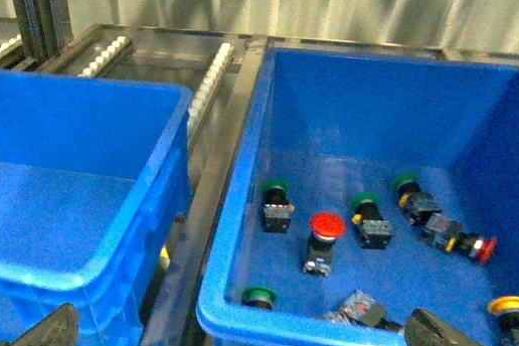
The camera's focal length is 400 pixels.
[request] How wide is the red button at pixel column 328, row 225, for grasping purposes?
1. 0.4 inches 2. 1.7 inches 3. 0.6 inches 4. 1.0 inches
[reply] 2. 1.7 inches
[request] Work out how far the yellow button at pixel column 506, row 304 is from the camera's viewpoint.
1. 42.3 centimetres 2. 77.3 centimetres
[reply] 1. 42.3 centimetres
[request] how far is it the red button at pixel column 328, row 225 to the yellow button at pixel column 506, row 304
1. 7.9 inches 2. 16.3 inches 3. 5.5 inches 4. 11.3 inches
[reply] 1. 7.9 inches
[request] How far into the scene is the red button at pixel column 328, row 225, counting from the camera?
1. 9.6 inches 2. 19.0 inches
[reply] 2. 19.0 inches
